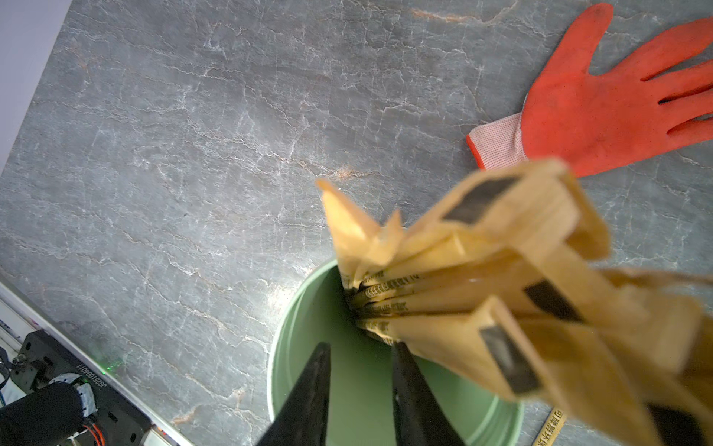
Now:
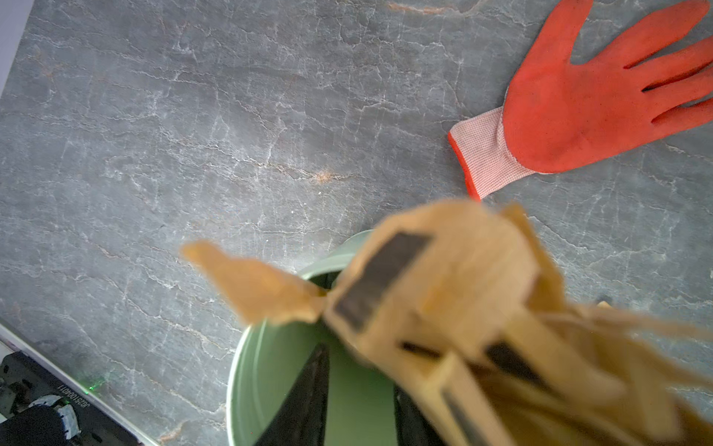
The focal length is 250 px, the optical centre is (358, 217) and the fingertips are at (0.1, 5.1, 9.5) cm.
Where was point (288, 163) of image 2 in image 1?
[310, 159]
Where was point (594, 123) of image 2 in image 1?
[610, 132]
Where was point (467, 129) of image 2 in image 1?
[486, 133]
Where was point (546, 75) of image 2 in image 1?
[564, 84]
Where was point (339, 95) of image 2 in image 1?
[362, 96]
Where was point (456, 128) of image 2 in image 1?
[475, 131]
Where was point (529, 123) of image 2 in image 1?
[547, 129]
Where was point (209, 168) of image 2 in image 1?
[233, 161]
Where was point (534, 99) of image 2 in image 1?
[552, 107]
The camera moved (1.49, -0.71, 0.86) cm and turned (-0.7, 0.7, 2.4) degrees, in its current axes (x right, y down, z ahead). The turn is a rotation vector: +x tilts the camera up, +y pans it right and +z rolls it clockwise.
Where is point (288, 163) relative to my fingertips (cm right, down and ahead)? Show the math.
Match in image 1: (310, 159)
Lens distortion: small
With the camera's turn undone = (310, 159) rotated by (0.7, -0.7, -2.4) degrees = (304, 158)
Shift in x = 304 - 288 = 16 px
Pixels from centre = 304 - 358 = -54 px
Depth = (focal length * move right - pixels from centre * move ahead) / shift = (250 * 1.49 - (-54) * 0.86) / 16 = (372.5 - (-46.44)) / 16 = 418.94 / 16 = 26.2 cm
Right of the camera ~ -7.3 cm
Down from the camera ~ -5.2 cm
From the fingertips = (right, down, depth) - fingertips = (-7.3, -5.2, 26.2) - (0.1, 5.1, 9.5) = (-7.4, -10.3, 16.7) cm
Between the fingers? no
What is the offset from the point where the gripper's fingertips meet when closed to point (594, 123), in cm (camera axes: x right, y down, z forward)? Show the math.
Match in image 1: (610, 132)
Lens distortion: small
With the camera's turn undone = (610, 132) rotated by (0.7, -0.7, -2.4) degrees = (601, 119)
Shift in x = 601 - 594 = 7 px, too small to triangulate
Depth by eye ~ 20.9 cm
Right of the camera ~ 19.8 cm
Down from the camera ~ -7.3 cm
From the fingertips = (right, down, depth) - fingertips = (19.8, -7.3, 20.9) - (0.1, 5.1, 9.5) = (19.7, -12.4, 11.4) cm
Between the fingers? no
